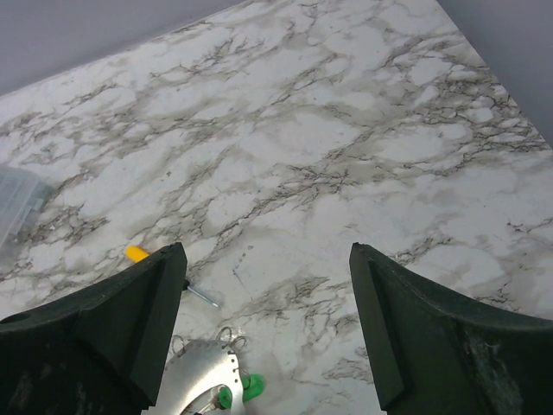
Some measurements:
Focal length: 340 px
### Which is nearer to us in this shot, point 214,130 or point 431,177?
point 431,177

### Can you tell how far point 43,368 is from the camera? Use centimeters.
around 6.3 centimeters

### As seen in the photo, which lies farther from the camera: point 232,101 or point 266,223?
point 232,101

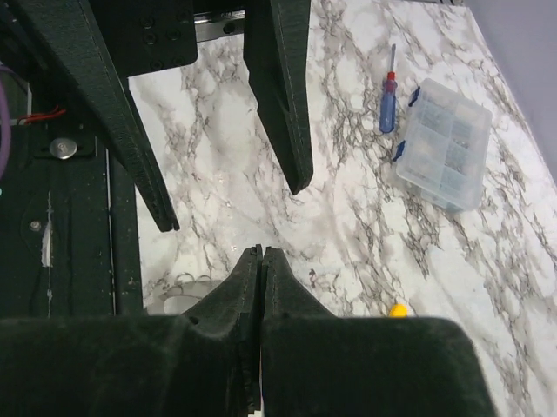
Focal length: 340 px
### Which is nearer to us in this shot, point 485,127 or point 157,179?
point 157,179

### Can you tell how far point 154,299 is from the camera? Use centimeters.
around 39.2 centimeters

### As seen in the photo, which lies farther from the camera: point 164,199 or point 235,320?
point 164,199

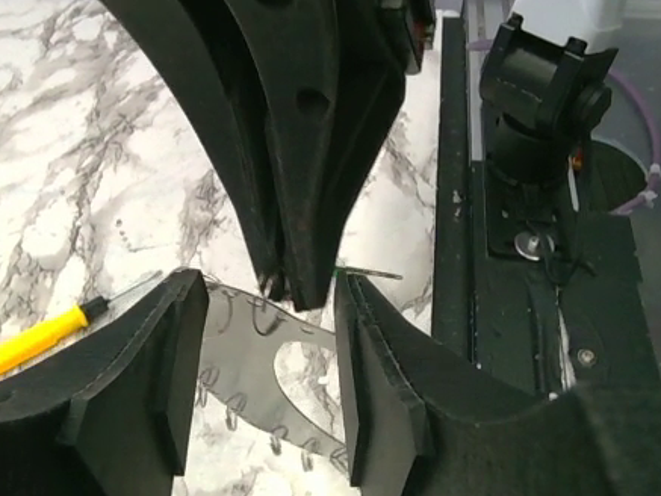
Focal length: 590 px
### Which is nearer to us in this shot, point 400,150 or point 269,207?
point 269,207

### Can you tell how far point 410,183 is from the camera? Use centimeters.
around 53.7 centimeters

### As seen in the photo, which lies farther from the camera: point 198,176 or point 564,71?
point 198,176

